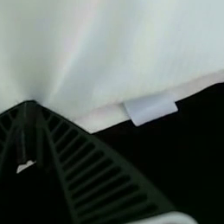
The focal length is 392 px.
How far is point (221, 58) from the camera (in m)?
0.15
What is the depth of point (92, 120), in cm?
15.9
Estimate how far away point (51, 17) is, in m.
0.14
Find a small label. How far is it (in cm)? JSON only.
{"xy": [151, 109], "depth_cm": 15.9}
